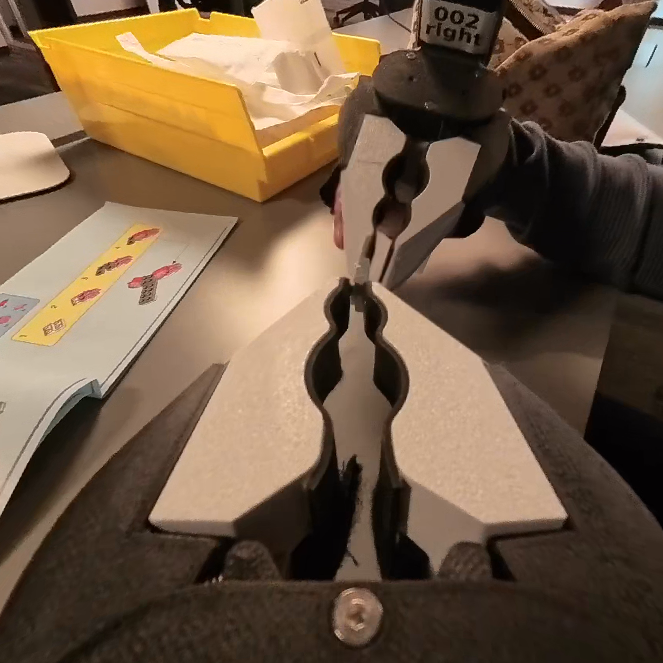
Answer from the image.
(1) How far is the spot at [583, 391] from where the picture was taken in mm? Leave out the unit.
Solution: 242
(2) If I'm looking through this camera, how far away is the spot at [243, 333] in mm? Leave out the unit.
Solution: 282
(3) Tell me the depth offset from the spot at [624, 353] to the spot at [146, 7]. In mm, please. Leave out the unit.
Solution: 3442
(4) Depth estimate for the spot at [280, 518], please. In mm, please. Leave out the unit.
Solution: 67
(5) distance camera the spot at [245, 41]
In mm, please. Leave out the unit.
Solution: 440
